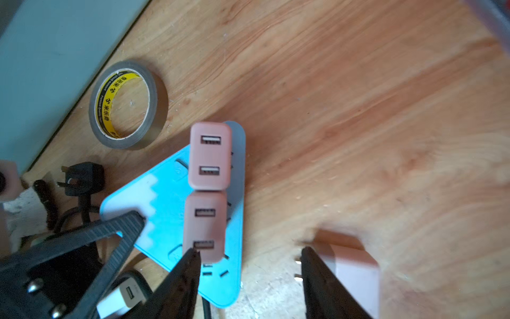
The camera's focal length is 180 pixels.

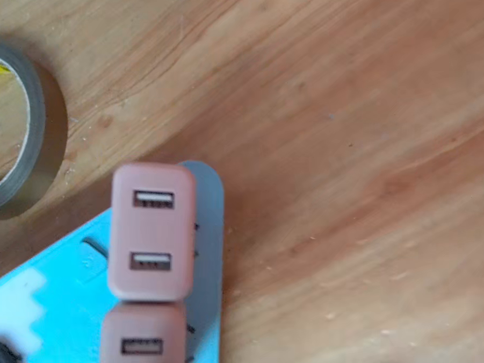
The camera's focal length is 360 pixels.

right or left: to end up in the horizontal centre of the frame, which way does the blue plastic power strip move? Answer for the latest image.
right
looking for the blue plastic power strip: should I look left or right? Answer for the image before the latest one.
left
